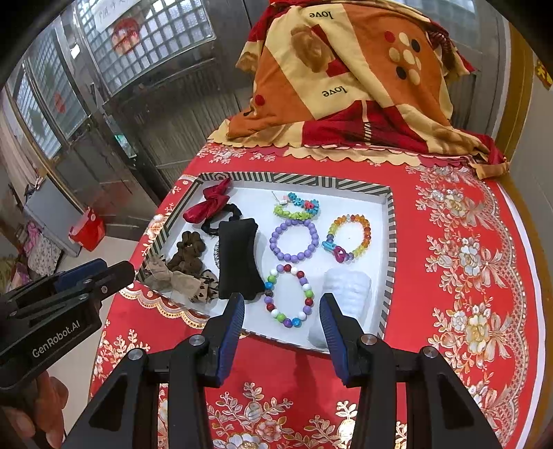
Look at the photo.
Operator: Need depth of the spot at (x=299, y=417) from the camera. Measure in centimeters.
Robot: Roughly 17.0 centimeters from the viewpoint.
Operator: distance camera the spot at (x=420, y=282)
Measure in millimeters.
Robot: That's 222 millimeters.
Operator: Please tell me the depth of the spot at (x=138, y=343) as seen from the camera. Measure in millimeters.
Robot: Roughly 244 millimeters.
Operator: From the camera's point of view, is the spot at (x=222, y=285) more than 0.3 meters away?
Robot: no
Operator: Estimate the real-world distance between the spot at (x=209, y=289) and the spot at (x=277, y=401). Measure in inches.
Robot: About 6.1 inches.
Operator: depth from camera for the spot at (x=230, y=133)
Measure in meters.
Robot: Around 0.466 meters.
